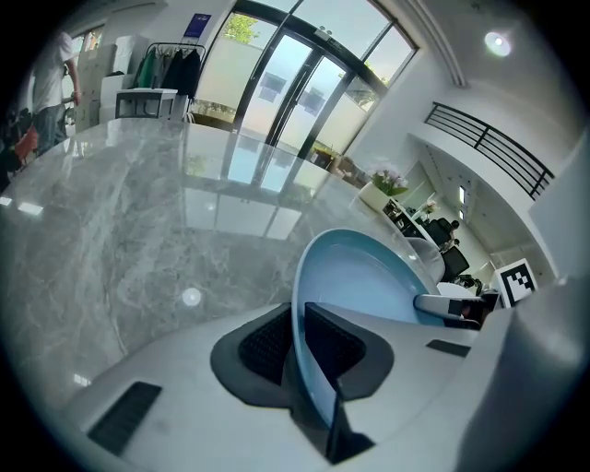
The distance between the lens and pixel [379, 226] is 40.9 centimetres.
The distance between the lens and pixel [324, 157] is 278.7 centimetres.
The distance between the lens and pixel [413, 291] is 16.5 centimetres.
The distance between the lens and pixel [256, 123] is 221.9 centimetres.
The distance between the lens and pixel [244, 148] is 32.7 centimetres.
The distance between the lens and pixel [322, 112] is 229.2 centimetres.
